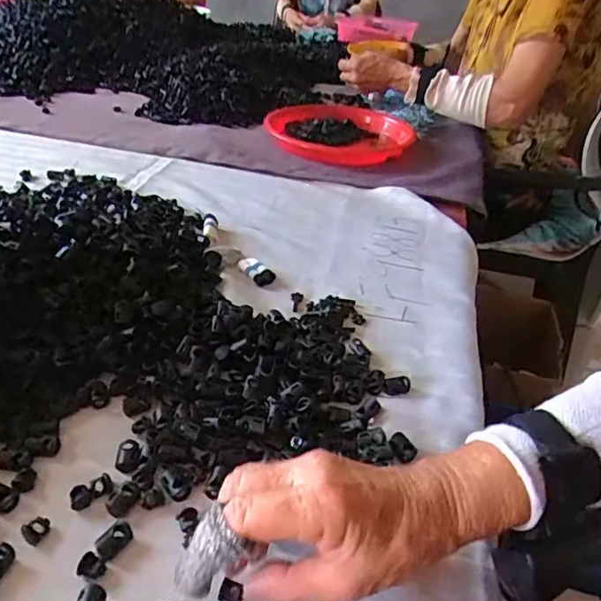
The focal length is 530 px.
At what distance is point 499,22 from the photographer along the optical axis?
67.5cm

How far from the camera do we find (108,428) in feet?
1.24

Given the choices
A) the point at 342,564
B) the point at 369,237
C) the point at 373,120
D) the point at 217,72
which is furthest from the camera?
the point at 217,72

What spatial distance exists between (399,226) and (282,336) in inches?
10.34

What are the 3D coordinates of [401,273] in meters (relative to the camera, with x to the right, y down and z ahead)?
(0.106, -0.028, 0.557)

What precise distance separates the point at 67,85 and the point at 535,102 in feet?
2.69

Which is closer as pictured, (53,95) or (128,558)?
(128,558)

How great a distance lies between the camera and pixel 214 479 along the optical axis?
13.53 inches

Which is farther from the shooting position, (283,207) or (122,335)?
(283,207)

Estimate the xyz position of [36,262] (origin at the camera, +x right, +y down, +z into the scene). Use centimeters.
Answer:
(-20.8, -3.0, 41.7)

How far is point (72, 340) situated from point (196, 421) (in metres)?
0.12

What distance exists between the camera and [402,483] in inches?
10.71

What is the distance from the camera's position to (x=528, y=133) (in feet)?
2.52

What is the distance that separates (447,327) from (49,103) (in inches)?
32.08

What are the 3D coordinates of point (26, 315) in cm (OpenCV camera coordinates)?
(-20.6, 1.1, 39.8)

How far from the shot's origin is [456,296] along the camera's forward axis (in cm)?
52.1

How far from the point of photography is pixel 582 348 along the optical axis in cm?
123.2

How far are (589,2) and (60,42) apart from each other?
915 millimetres

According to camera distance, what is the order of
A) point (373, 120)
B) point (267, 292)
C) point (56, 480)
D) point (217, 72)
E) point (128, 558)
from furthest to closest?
1. point (217, 72)
2. point (373, 120)
3. point (267, 292)
4. point (56, 480)
5. point (128, 558)

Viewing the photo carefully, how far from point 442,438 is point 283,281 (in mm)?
231

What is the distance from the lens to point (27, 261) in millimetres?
414

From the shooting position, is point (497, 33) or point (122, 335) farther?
point (497, 33)

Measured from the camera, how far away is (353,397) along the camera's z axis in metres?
0.40
